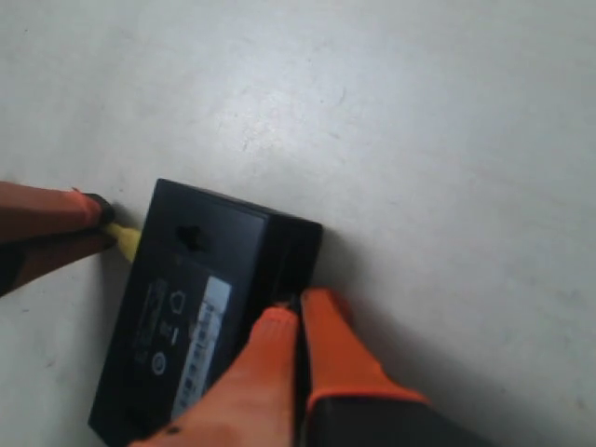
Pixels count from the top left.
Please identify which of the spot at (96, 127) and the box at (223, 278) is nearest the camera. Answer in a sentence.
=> Between the box at (223, 278) and the spot at (96, 127), the nearer to the camera turns out to be the box at (223, 278).
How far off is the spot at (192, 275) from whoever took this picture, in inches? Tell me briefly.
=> The spot at (192, 275) is at a depth of 4.7 inches.
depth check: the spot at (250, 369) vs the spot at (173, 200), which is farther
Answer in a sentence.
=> Between the spot at (250, 369) and the spot at (173, 200), the greater distance from the camera belongs to the spot at (173, 200).
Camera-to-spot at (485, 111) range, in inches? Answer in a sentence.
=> The camera sees the spot at (485, 111) at a depth of 4.5 inches.
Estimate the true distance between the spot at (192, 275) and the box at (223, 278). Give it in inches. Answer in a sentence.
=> The actual distance between the spot at (192, 275) and the box at (223, 278) is close to 0.4 inches.
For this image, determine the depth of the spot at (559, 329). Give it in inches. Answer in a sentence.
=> The distance from the camera to the spot at (559, 329) is 3.9 inches.
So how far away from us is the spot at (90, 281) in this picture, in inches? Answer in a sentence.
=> Along the camera's viewing axis, the spot at (90, 281) is 7.8 inches out.
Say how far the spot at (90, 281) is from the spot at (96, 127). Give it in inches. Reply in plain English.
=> Straight-line distance, the spot at (90, 281) to the spot at (96, 127): 2.9 inches.
